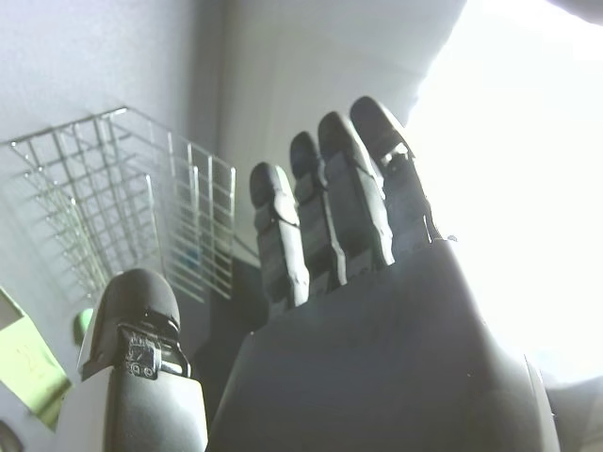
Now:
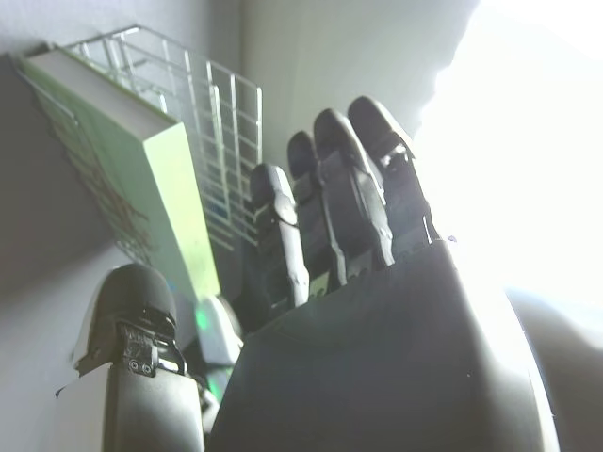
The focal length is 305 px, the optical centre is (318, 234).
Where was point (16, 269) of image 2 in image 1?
out of view
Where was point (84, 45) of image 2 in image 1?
[76, 125]
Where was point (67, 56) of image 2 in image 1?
[60, 135]
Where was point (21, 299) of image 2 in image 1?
out of view
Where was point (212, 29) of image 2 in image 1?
[194, 111]
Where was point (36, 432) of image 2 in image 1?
out of view
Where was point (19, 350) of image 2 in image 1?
out of view
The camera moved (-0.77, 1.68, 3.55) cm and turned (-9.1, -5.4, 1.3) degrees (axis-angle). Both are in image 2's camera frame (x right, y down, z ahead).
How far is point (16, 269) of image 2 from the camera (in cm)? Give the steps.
Match in image 1: out of view, so can't triangulate
Depth ≈ 30.3 cm
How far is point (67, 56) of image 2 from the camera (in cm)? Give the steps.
Match in image 1: (60, 135)
Lens distortion: too large to triangulate
Depth ≈ 23.0 cm
